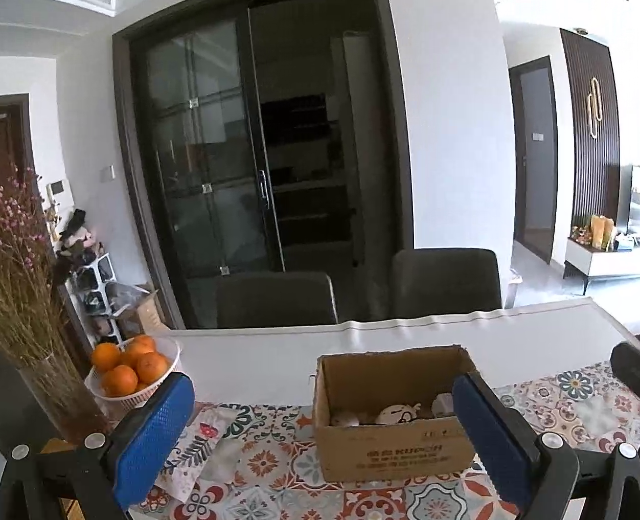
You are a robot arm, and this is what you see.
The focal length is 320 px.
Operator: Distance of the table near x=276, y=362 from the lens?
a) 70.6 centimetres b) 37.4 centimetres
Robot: a
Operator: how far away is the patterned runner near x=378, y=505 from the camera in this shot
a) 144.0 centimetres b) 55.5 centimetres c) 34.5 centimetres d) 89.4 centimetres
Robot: c
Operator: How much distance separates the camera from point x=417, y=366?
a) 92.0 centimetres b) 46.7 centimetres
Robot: b
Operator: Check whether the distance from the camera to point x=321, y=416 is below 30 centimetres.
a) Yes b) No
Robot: b
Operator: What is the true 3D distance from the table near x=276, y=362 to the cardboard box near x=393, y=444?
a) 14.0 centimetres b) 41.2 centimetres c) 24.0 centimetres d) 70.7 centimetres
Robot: b
